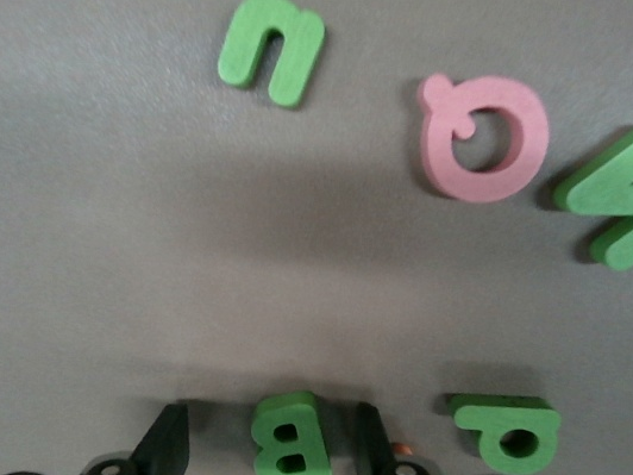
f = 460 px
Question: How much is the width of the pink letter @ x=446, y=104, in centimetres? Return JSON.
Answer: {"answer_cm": 3.3}

